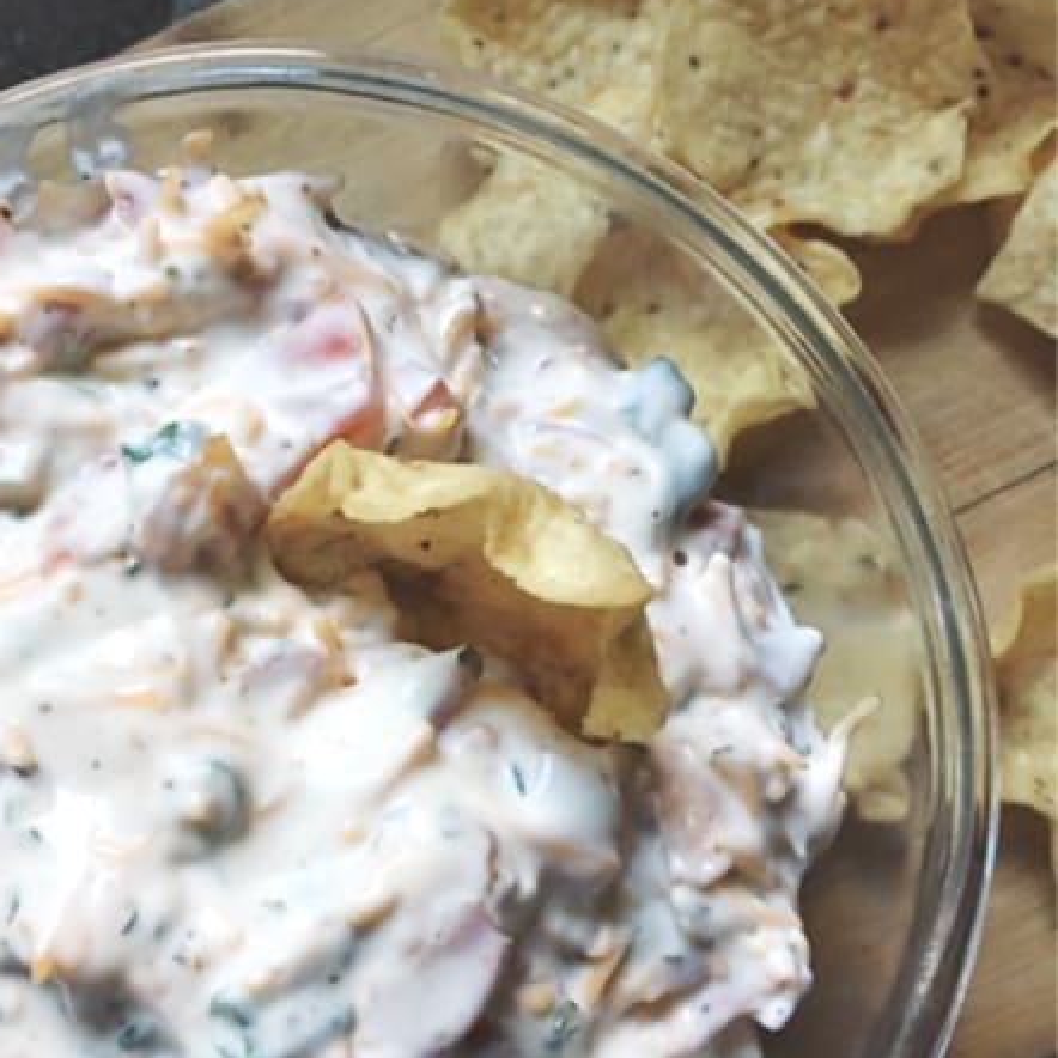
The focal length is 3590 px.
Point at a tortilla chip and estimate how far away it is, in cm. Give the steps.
Position in the image: (487, 575)
Edge pixels: (300, 475), (664, 690)
Apparent span = √((664 − 300)² + (690 − 475)²) = 423 px
Real span ≈ 4.8 cm
Distance = focal length × real span / apparent span = 3590 × 4.8 / 423 = 40.7 cm
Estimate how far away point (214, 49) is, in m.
0.485
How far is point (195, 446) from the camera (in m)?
0.414
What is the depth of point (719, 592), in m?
0.436
